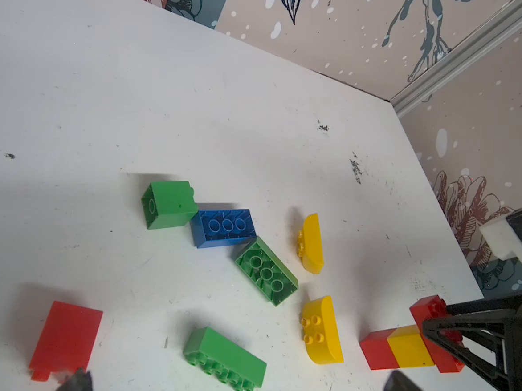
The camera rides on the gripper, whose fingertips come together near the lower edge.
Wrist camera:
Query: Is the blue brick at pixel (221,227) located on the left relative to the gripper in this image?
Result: Yep
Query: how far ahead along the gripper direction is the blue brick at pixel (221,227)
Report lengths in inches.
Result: 8.1 inches
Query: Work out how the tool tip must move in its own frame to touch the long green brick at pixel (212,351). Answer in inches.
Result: Left by 0.7 inches, down by 4.3 inches, forward by 4.1 inches
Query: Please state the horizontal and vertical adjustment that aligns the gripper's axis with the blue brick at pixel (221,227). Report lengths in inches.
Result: Left by 0.6 inches, down by 2.4 inches
